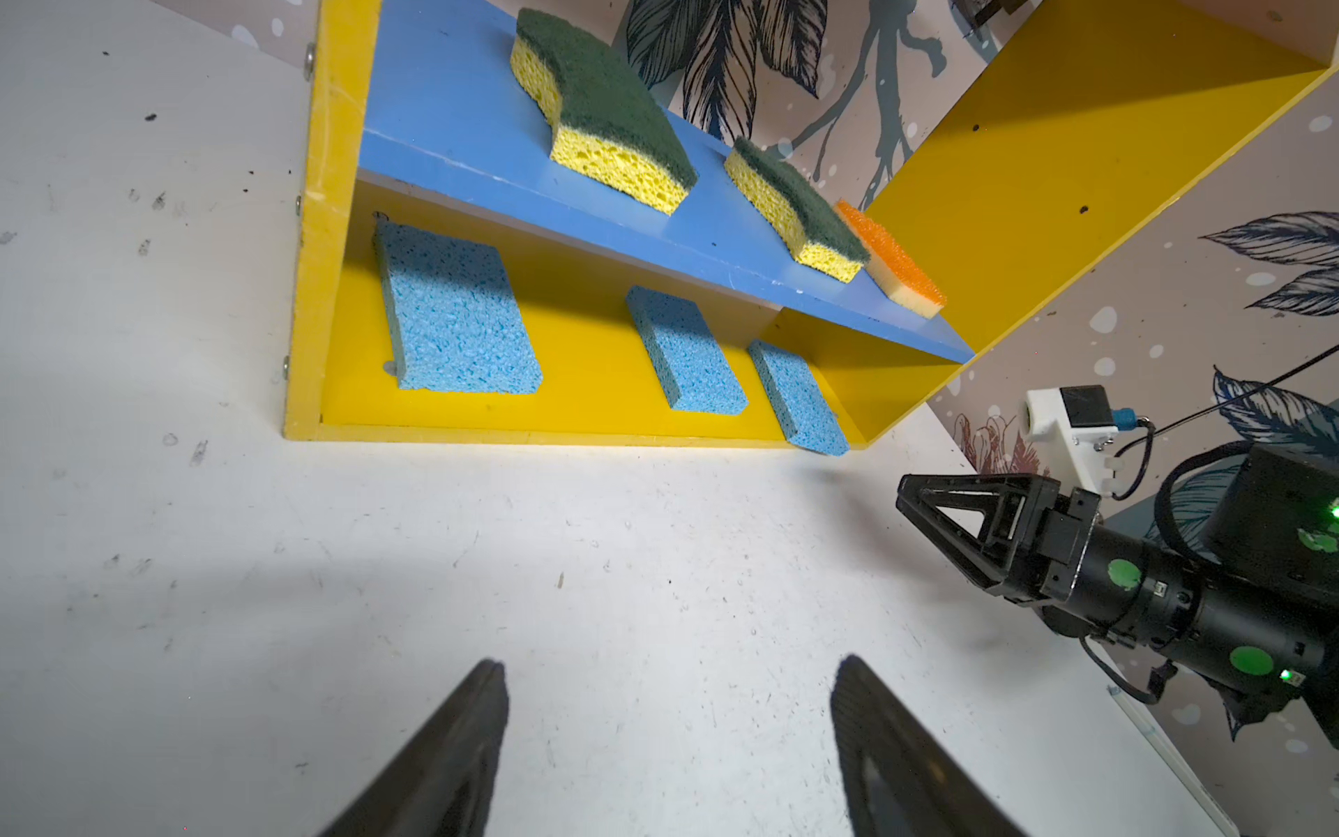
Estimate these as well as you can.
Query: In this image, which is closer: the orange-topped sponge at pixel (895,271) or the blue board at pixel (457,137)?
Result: blue board
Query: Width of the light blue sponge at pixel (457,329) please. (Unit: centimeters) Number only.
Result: 7.9
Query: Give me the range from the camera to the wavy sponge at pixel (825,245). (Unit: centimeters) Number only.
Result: 29.8
